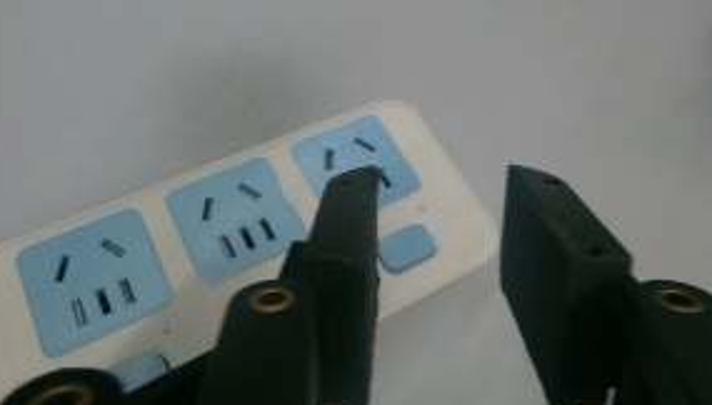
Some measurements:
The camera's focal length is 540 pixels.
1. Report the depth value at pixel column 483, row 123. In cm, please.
23.5 centimeters or so.
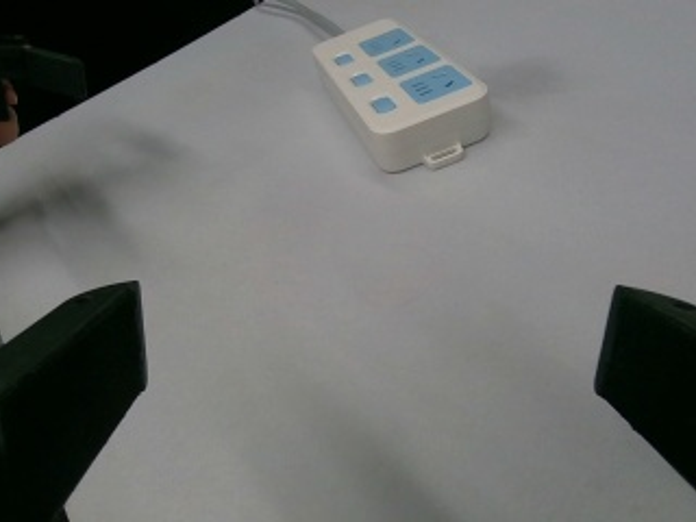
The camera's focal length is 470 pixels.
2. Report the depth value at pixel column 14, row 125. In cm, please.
32.0 centimeters or so.
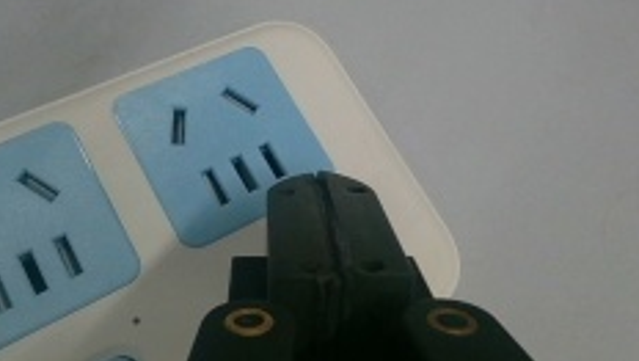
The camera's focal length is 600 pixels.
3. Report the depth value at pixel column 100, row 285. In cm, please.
10.0 centimeters or so.
